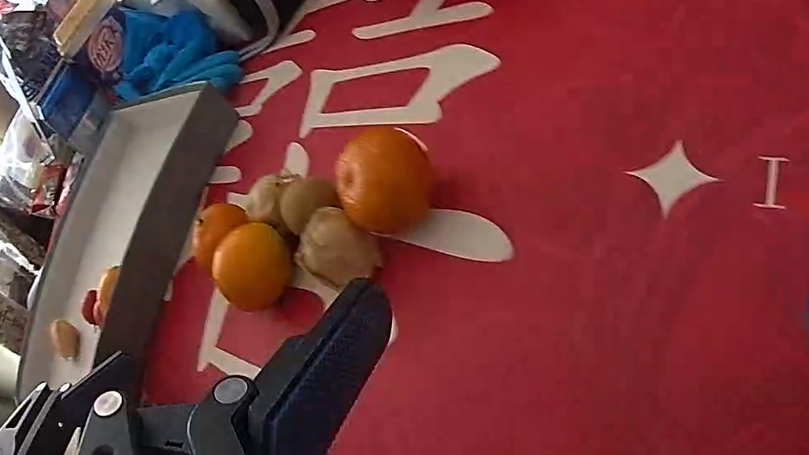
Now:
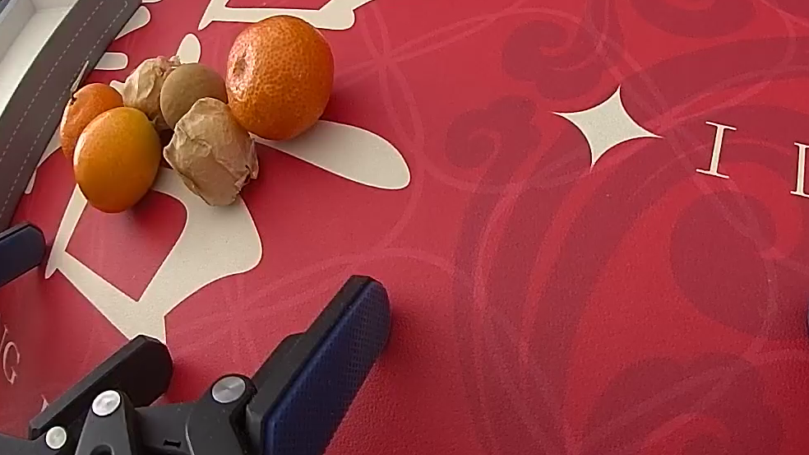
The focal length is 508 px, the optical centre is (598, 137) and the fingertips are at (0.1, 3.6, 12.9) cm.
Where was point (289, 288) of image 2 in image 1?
[421, 356]
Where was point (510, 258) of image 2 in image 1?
[603, 308]
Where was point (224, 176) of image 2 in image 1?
[353, 271]
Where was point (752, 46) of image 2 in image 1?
[796, 72]
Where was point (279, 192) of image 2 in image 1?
[403, 277]
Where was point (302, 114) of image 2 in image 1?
[411, 210]
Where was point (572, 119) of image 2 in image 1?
[642, 176]
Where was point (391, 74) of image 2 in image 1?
[481, 159]
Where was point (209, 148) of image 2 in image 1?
[336, 251]
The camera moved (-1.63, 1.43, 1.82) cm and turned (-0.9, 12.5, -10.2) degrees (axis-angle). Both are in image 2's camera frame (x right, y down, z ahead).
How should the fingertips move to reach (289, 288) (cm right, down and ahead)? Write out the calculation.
In image 1: (421, 356)
Lens distortion: too large to triangulate
Estimated depth: about 11.3 cm
Right of the camera: about -8.2 cm
Down from the camera: about 4.0 cm
From the fingertips = (right, down, depth) - fingertips = (-8.2, 4.0, 11.3) - (0.1, 3.6, 12.9) = (-8.3, 0.4, -1.6) cm
Would closing now pinch that exact spot? no
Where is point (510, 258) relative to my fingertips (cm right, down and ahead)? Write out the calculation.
In image 1: (603, 308)
Lens distortion: small
With the camera's turn undone = (603, 308) rotated by (0.9, -12.5, 10.2) degrees = (461, 292)
Disparity in x = 461 - 510 = -49 px
Pixels from centre = 461 - 598 = -137 px
Depth = (focal length * move right - pixels from centre * move ahead) / disparity = (508 * (-1.63) - (-137) * 1.82) / (-49) = (-828.04 - (-249.34)) / (-49) = -578.7 / (-49) = 11.8 cm
Right of the camera = (x - centre x) * depth / focal length = (510 - 598) * 11.8 / 508 = -2.0 cm
Down from the camera = (y - centre y) * depth / focal length = (258 - 137) * 11.8 / 508 = 2.8 cm
From the fingertips = (right, down, depth) - fingertips = (-2.0, 2.8, 11.8) - (0.1, 3.6, 12.9) = (-2.1, -0.8, -1.1) cm
Would closing now pinch that exact spot? maybe
